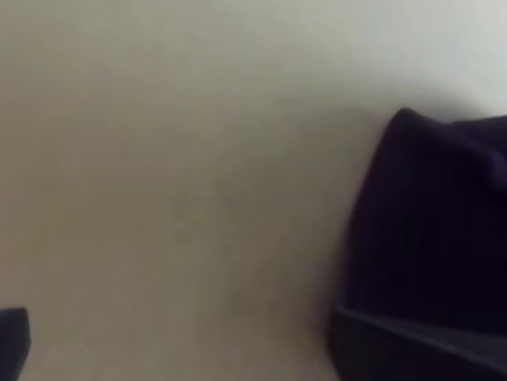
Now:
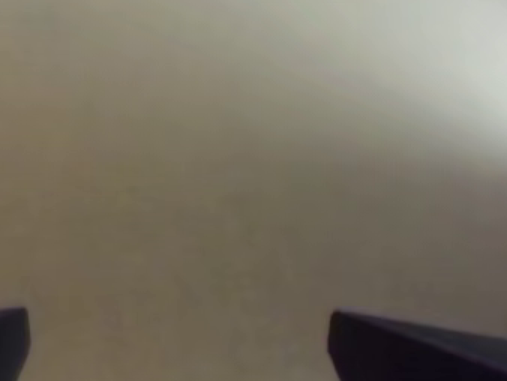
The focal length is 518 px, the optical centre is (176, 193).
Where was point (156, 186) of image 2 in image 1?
[196, 94]
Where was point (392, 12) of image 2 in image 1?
out of view
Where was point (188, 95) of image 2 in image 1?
out of view
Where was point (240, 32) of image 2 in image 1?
out of view
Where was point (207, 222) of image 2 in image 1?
[253, 136]
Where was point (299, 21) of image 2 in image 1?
out of view
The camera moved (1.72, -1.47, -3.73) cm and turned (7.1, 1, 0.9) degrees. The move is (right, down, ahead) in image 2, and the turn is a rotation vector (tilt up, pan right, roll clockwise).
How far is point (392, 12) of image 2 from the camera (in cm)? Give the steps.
Match in image 1: out of view, so can't triangulate
Depth by eye ≈ 43.1 cm
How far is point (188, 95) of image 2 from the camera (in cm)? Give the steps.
Match in image 1: out of view, so can't triangulate
Depth by eye ≈ 35.5 cm
